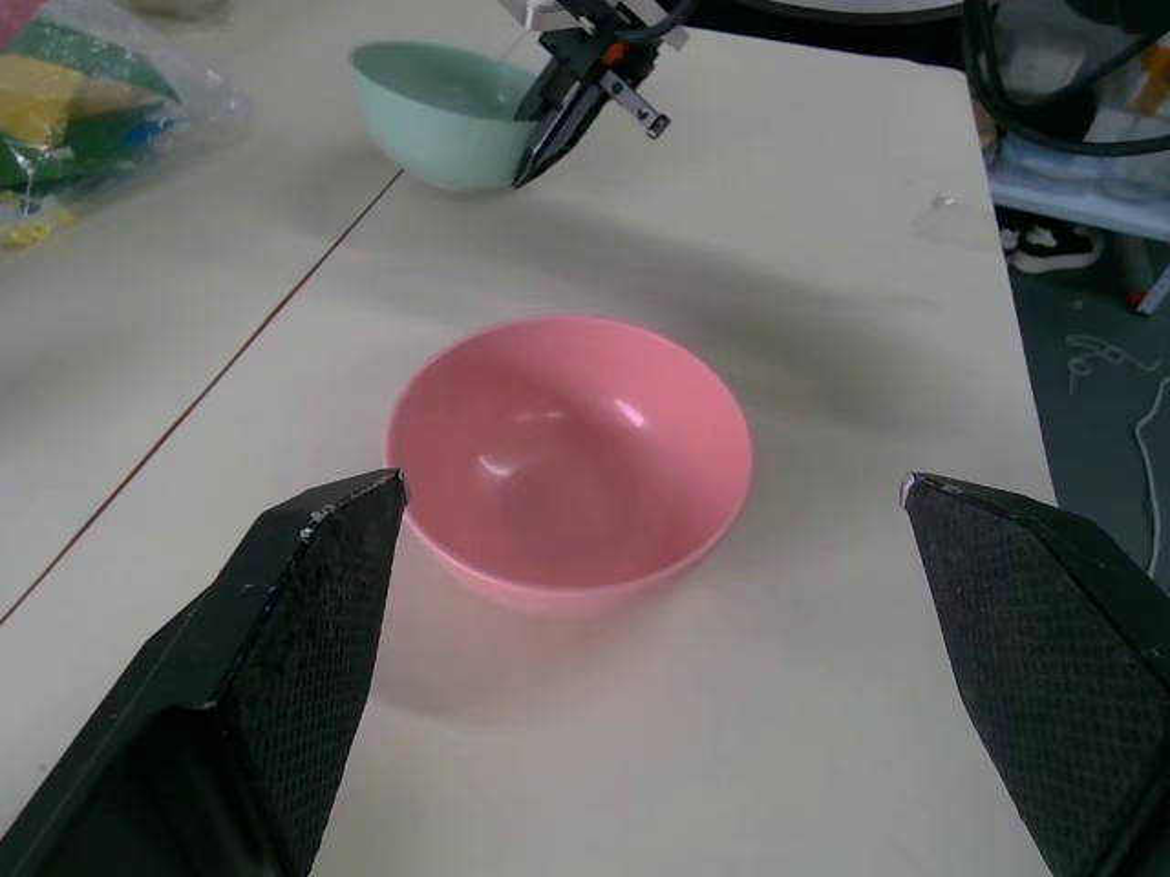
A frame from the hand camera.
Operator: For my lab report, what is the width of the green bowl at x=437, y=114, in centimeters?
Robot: 9.4 cm.
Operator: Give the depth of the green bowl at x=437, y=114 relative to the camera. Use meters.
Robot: 0.360 m.
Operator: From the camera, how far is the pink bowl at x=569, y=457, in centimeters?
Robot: 29.3 cm.
